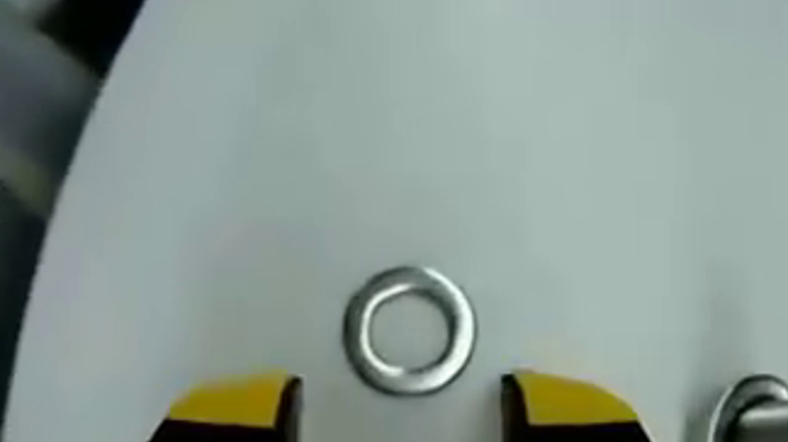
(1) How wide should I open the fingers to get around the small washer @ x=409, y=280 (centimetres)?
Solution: ~4 cm
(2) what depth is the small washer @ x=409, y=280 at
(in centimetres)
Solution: ~14 cm
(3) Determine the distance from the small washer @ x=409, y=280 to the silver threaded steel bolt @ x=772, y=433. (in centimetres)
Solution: ~11 cm
